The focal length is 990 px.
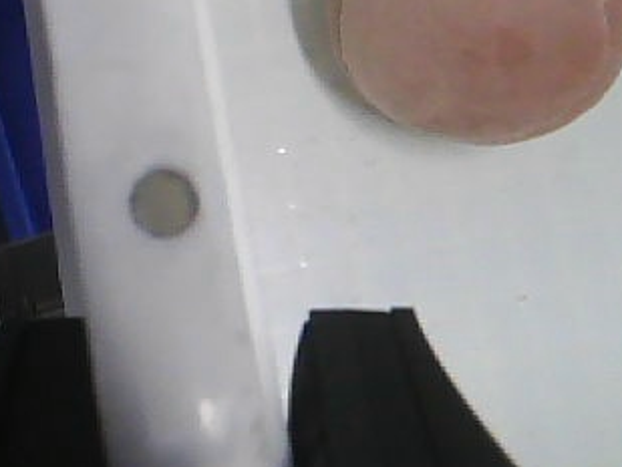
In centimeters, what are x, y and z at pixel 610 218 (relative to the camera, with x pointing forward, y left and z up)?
(34.6, -9.9, 0.6)

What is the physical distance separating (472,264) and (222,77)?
0.330ft

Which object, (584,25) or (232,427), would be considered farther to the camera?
(584,25)

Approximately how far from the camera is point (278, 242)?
306mm

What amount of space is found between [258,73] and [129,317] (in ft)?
0.74

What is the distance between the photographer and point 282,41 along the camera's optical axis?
0.31 metres

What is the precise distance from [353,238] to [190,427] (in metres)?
0.23

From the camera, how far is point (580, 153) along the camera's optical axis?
345 mm

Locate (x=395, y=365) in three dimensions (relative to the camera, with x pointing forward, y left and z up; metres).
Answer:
(0.097, -0.008, -0.012)

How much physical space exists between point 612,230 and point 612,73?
0.190 feet

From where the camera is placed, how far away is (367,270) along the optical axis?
318 millimetres

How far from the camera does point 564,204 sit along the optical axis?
1.118 ft

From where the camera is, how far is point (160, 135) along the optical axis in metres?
0.09

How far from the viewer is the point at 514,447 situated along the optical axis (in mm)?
328

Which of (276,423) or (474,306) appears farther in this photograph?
(474,306)

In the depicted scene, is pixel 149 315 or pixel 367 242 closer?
pixel 149 315

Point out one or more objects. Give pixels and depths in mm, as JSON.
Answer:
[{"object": "pinkish ball", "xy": [480, 1], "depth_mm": 283}]

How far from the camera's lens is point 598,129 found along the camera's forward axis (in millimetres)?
350
